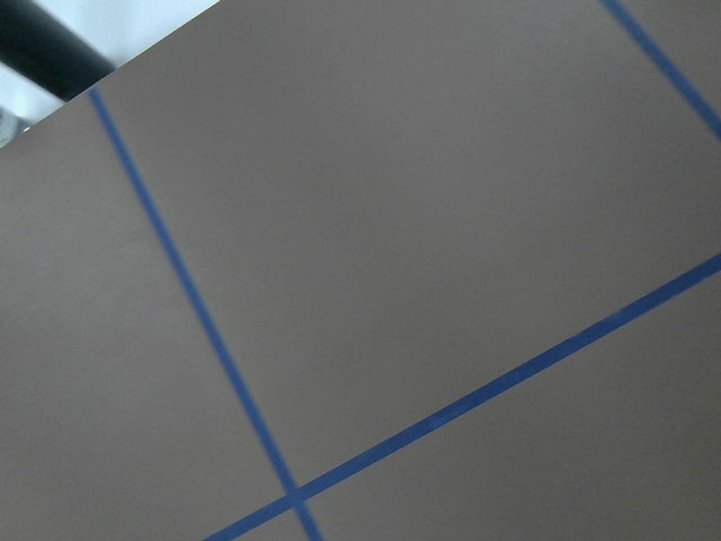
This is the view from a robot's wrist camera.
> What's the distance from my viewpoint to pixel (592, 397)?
around 0.356 m
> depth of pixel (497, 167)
around 0.399 m
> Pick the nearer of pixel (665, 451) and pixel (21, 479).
pixel (665, 451)
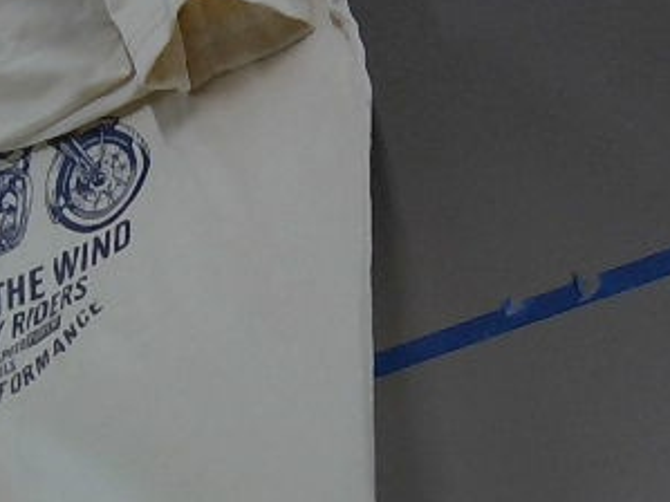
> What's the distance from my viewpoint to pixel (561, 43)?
around 0.419 m
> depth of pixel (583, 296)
around 0.419 m
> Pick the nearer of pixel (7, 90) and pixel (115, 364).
pixel (115, 364)
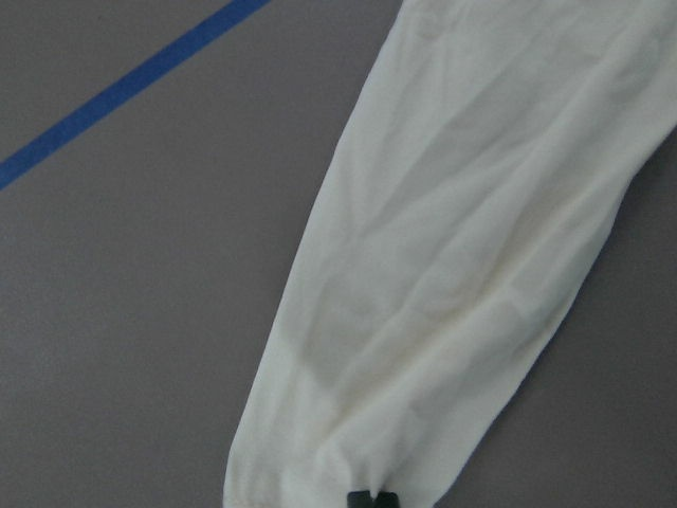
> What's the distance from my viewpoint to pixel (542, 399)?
around 0.168 m
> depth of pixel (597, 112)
around 0.177 m
